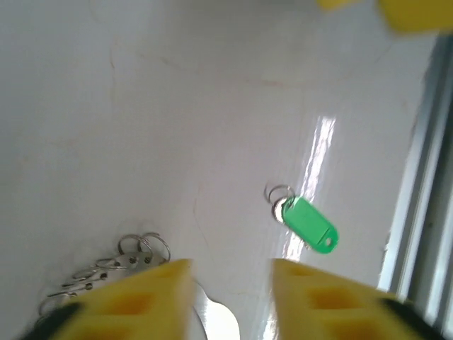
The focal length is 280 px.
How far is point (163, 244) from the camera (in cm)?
17.9
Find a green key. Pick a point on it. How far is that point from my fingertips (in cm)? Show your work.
Where the fingertips would meet: pixel (231, 273), depth ≈ 9.4 cm
Green key: pixel (304, 219), depth ≈ 19.2 cm
Ahead = object depth − fingertip depth = 19.2 − 9.4 = 9.8 cm
Right of the fingertips ≈ 5.2 cm
Down from the fingertips ≈ 0.0 cm
Total distance = √(ahead² + right² + down²) = √(9.8² + 5.2² + 0.0²) = 11.1 cm
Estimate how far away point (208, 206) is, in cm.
18.6
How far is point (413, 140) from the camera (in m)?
0.216
